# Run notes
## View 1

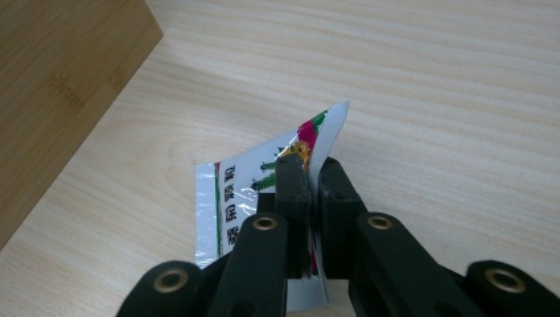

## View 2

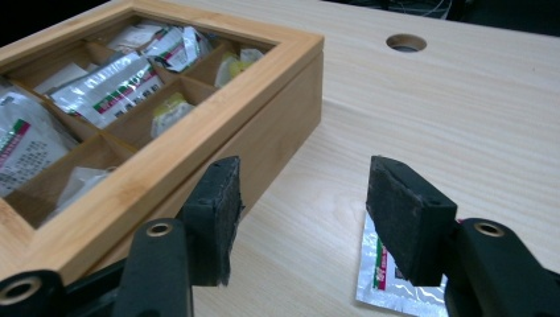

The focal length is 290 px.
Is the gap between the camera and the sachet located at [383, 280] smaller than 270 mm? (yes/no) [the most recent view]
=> yes
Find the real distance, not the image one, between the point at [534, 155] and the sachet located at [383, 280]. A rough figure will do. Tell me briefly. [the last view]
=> Around 174 mm, point to point.
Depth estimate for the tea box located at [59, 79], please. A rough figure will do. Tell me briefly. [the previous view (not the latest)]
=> The depth is 135 mm.
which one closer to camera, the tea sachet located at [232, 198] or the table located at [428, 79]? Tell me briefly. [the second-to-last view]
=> That's the tea sachet.
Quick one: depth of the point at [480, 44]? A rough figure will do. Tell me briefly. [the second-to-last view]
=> About 159 mm.
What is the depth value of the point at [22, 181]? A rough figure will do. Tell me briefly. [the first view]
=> It's about 134 mm away.
